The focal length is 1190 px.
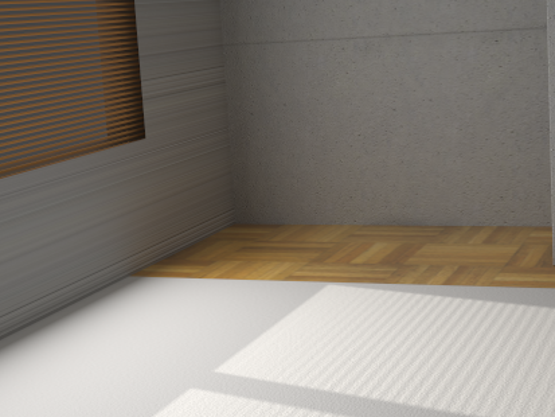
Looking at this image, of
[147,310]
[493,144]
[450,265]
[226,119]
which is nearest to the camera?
[147,310]

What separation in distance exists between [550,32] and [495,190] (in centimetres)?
139

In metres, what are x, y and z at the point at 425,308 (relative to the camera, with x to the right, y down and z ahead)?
(0.63, 0.42, 5.05)

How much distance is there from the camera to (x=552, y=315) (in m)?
4.82

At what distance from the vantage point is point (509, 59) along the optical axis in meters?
6.52

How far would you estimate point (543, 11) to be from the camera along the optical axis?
252 inches

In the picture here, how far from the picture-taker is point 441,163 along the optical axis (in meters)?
6.76

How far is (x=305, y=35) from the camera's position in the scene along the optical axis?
6906 millimetres

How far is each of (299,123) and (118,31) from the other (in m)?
1.40

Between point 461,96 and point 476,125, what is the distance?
184 millimetres

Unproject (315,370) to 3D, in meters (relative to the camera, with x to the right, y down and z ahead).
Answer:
(0.14, 0.59, 4.29)

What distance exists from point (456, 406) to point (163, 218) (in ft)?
9.42

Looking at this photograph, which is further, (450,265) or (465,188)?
(465,188)

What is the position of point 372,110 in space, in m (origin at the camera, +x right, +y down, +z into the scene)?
(0.55, -0.56, 6.85)

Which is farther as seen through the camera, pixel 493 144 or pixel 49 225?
pixel 493 144

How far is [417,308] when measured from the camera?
5.05 meters

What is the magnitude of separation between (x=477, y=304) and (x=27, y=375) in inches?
74.9

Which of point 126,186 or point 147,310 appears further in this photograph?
point 126,186

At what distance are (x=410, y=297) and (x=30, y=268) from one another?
1673 mm

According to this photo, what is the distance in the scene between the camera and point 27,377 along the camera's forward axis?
442cm

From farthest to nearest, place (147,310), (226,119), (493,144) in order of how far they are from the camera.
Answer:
(226,119) > (493,144) > (147,310)

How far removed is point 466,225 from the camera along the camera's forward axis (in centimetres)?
677

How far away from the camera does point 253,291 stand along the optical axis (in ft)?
18.2
